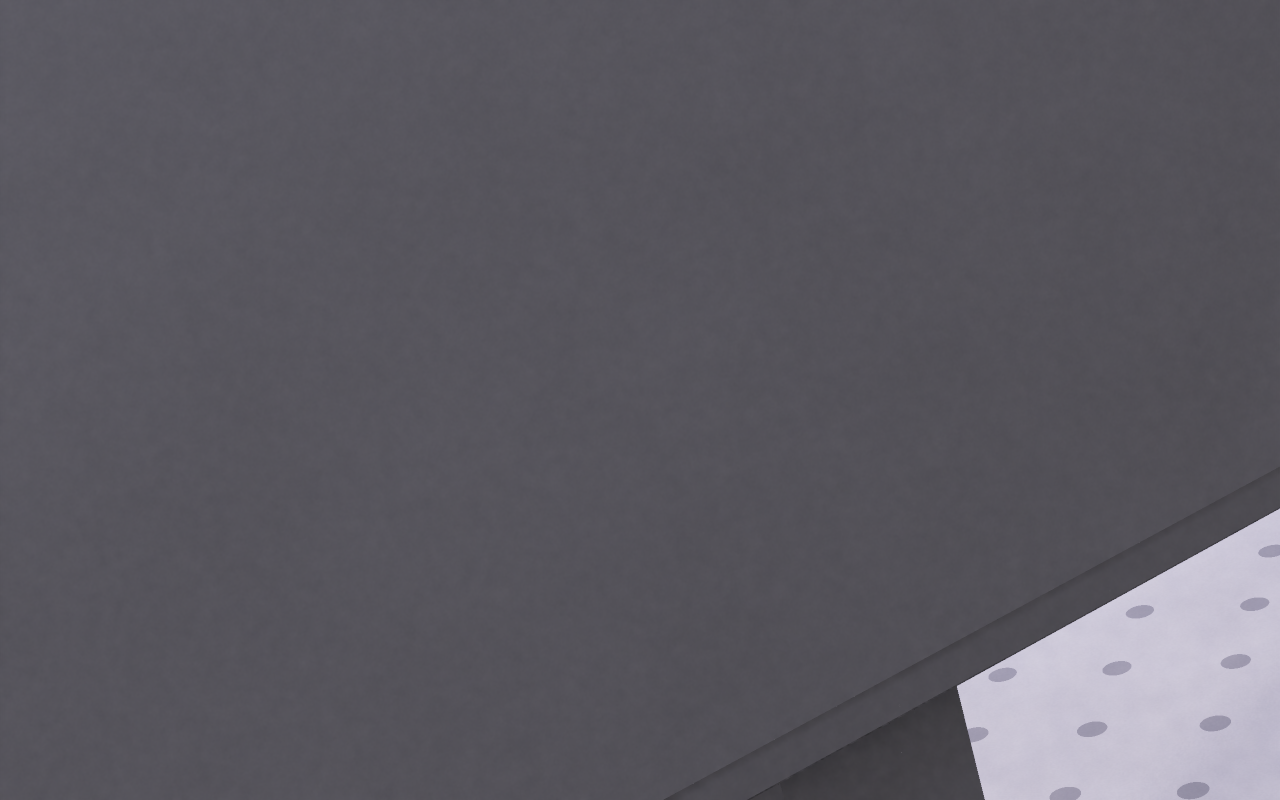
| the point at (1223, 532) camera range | 683 millimetres |
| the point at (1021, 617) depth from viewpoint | 653 millimetres |
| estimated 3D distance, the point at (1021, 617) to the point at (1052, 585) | 12 millimetres |
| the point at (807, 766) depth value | 627 millimetres |
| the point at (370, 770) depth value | 567 millimetres |
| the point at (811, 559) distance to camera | 617 millimetres |
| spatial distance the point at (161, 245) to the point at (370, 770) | 125 millimetres |
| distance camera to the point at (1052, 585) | 656 millimetres |
